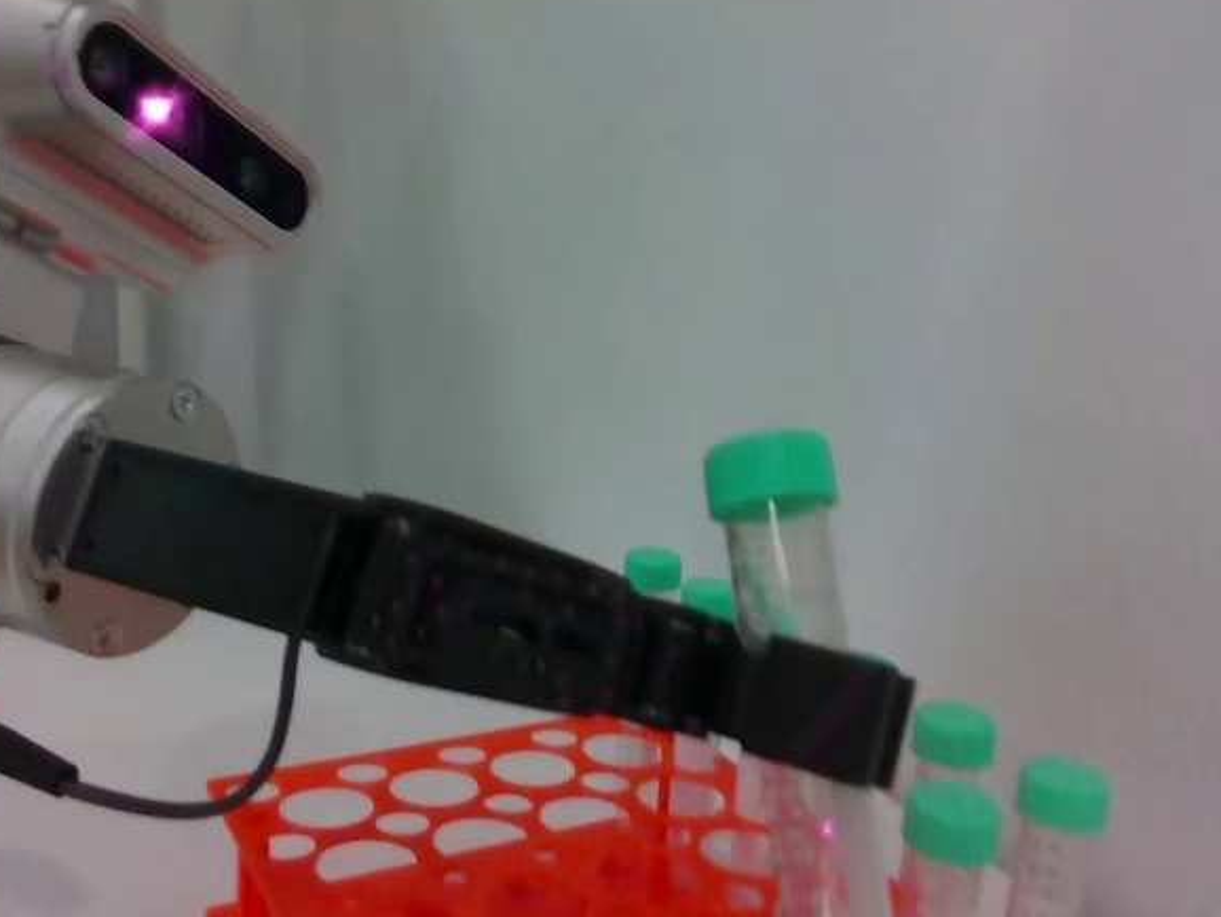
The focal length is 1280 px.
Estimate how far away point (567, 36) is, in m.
0.755
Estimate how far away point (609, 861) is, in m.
0.400
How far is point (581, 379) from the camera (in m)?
0.763
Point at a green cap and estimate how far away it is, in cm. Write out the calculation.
Location: (1063, 791)
Opposite edges: (1059, 829), (1069, 760)
Apparent span = sqrt((1069 - 1059)^2 + (829 - 760)^2) = 70 px
True span ≈ 1.8 cm
Depth = focal length * true span / apparent span = 1280 * 1.8 / 70 = 32.9 cm
